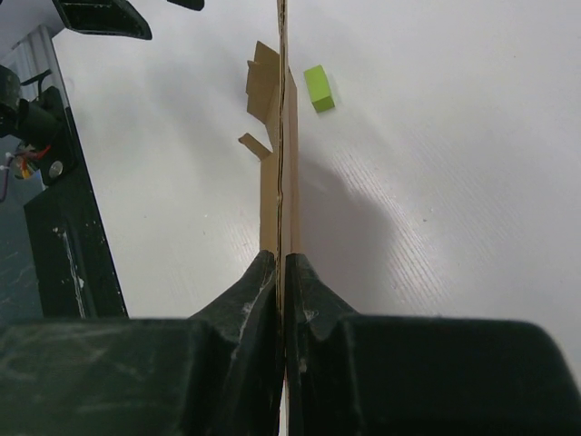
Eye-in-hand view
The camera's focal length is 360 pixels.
- Judge whether the point at (358, 78) lies more than 20 cm away from the camera. Format: JSON
- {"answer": true}
- Judge whether the point at (470, 67) lies more than 60 cm away from the camera. Format: JSON
- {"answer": false}
- Judge whether the point at (214, 56) lies more than 100 cm away from the camera. Format: JSON
- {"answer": false}
- Judge whether the point at (359, 74) lies more than 20 cm away from the camera. Format: JSON
- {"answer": true}
- Judge whether the point at (309, 134) lies more than 70 cm away from the camera. Format: JSON
- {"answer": false}
- Judge whether the point at (199, 253) lies more than 90 cm away from the camera. Format: JSON
- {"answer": false}
- Tell me the distance from the camera to the point at (395, 145). I need it in cm. Format: JSON
- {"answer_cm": 41.1}
- How distant is the point at (358, 78) from the point at (309, 134) (cm)? Format: JSON
- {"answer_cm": 9.5}
